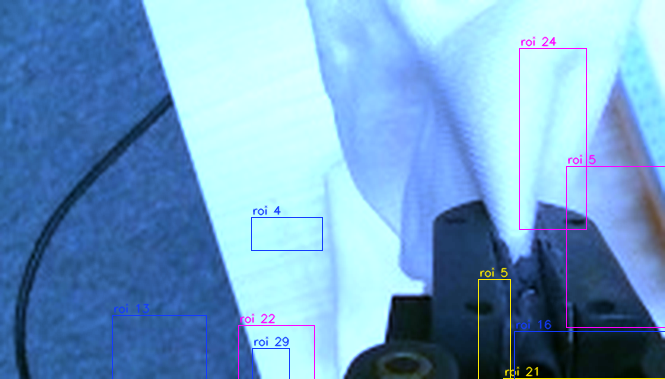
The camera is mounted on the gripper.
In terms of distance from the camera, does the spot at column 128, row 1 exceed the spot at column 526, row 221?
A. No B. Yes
B
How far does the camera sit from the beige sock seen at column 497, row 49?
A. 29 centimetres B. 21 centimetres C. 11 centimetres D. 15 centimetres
C
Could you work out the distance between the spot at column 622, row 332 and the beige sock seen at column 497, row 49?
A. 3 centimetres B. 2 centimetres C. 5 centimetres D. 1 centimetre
C
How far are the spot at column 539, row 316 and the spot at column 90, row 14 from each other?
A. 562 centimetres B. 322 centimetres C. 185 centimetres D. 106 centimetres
D
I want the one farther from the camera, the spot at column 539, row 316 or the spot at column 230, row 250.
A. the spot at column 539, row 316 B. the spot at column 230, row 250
B
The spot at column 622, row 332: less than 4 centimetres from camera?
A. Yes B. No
B
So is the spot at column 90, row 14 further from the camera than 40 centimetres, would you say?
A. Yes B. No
A
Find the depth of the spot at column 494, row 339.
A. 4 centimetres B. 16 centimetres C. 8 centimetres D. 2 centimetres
C
